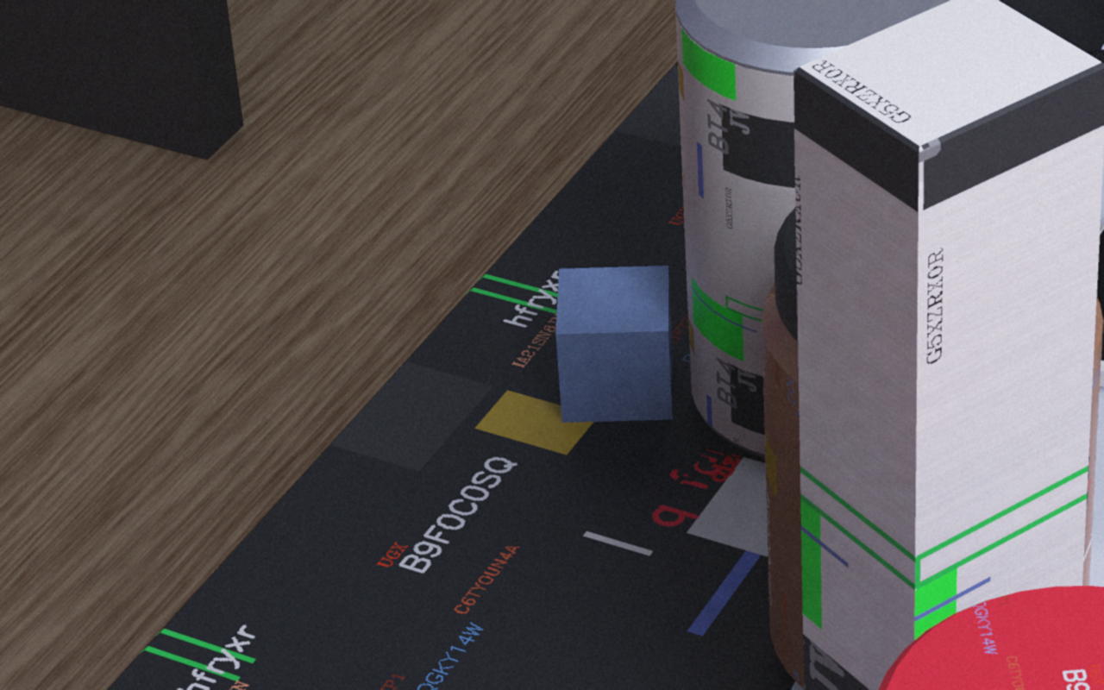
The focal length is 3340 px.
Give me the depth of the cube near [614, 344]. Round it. 0.84 meters
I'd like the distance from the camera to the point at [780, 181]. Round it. 0.78 meters
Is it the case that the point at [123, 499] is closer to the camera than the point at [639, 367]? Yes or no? no
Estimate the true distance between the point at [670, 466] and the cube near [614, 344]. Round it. 0.03 meters
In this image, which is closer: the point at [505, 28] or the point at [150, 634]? the point at [150, 634]
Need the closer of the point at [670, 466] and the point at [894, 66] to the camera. the point at [894, 66]
